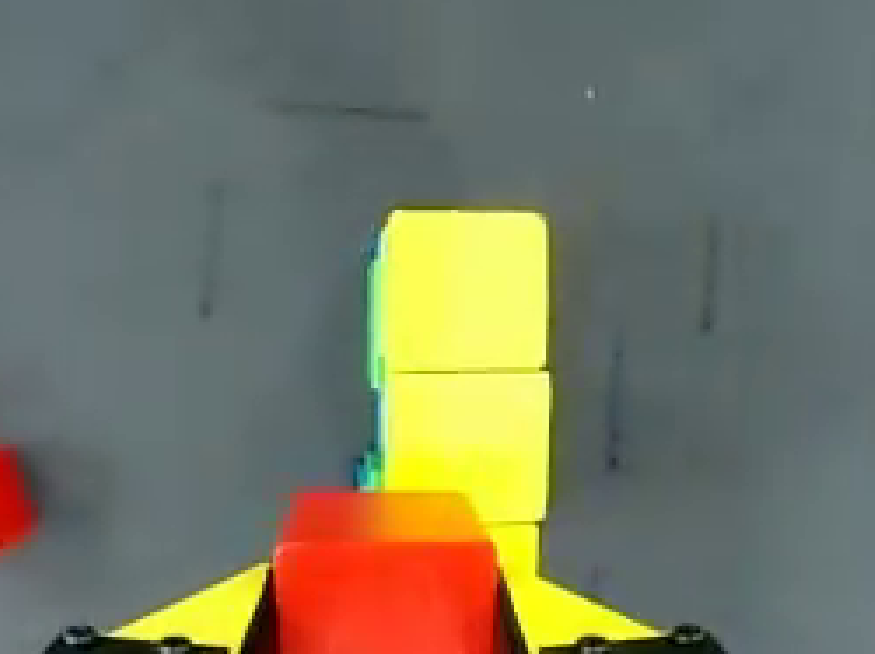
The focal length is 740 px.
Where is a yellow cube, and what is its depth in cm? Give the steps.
Pixel: (470, 435)
Opposite edges: (383, 447), (547, 447)
Size in the image = 547 − 383 = 164 px
Real size ≈ 3.1 cm
Depth = focal length × real size / size in the image = 740 × 3.1 / 164 = 14.0 cm
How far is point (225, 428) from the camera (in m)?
0.22
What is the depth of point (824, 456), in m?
0.23
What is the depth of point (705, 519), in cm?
23.1
